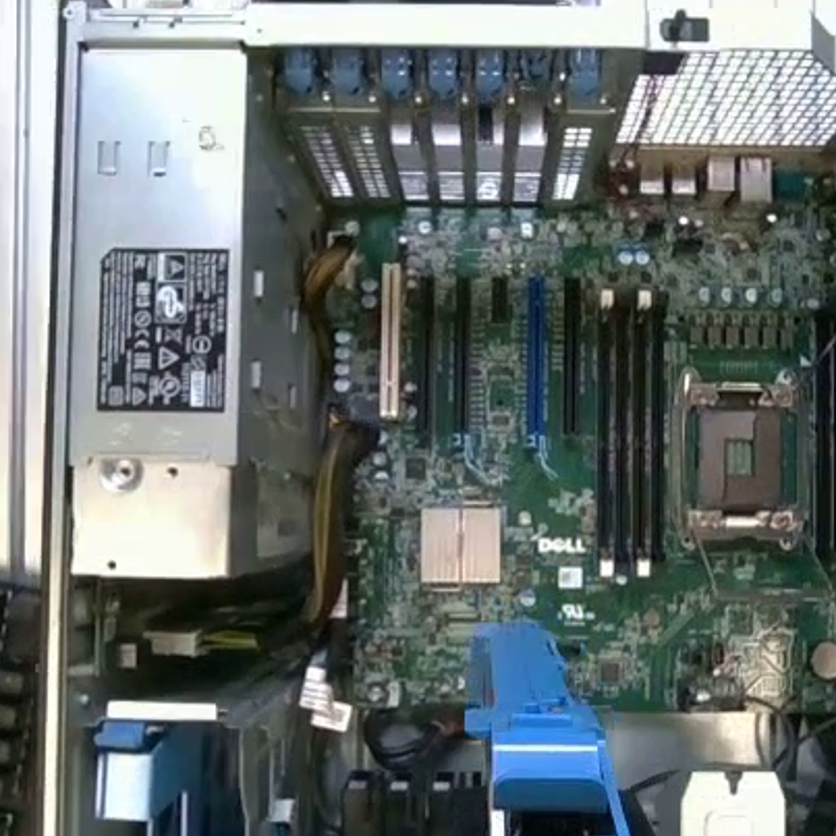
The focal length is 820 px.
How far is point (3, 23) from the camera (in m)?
0.48
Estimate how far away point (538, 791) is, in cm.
10.8
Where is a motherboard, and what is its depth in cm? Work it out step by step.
Pixel: (631, 401)
Edge pixels: (608, 206), (626, 707)
Span in the image = √((626 - 608)² + (707 - 206)²) = 501 px
True span ≈ 28.8 cm
Depth = focal length · true span / span in the image = 820 · 28.8 / 501 = 47.1 cm
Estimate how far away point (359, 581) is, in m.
0.47
